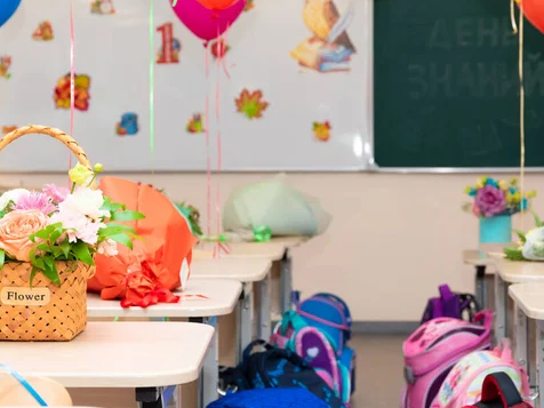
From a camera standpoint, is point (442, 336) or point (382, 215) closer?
point (442, 336)

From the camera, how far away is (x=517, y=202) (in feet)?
12.7

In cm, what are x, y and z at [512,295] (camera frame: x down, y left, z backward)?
(21, -56, -215)

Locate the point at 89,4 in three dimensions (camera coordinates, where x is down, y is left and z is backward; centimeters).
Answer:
(-113, 103, -521)

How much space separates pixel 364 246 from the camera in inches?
204

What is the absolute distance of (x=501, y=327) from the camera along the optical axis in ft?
10.7

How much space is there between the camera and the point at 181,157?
17.0 ft

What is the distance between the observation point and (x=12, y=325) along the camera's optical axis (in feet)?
5.35

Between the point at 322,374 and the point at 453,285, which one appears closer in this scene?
the point at 322,374

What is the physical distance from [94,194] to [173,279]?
2.06 ft

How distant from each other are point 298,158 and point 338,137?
9.8 inches

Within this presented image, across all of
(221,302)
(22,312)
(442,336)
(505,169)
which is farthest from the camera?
(505,169)

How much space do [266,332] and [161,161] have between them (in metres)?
2.08

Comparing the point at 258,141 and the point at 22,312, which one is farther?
the point at 258,141

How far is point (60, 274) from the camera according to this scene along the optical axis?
5.33 ft

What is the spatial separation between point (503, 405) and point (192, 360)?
66 cm

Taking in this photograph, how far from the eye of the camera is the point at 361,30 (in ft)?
16.4

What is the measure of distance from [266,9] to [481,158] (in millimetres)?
1438

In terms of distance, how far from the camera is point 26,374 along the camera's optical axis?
136 cm

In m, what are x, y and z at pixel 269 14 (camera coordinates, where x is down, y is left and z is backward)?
(-1.05, 0.02, -5.09)

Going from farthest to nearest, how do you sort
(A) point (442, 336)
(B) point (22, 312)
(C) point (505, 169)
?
(C) point (505, 169)
(A) point (442, 336)
(B) point (22, 312)

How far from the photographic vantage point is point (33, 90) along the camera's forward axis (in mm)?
5250

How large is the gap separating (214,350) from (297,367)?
0.72 m
